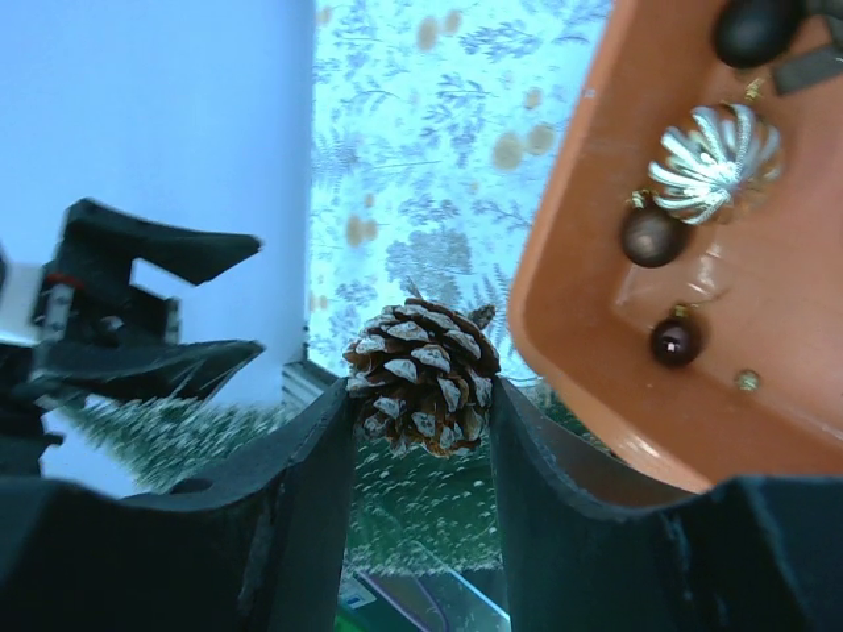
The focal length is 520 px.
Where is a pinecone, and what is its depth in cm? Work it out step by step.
Pixel: (422, 375)
Opposite edges: (413, 447), (427, 301)
Size in the image = √((427 - 413)² + (447 - 301)²) = 147 px
True size ≈ 4.0 cm
Distance from the camera = focal length × true size / size in the image = 520 × 4.0 / 147 = 14.1 cm
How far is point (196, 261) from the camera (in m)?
0.387
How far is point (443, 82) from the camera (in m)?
0.563
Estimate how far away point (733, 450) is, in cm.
32.3
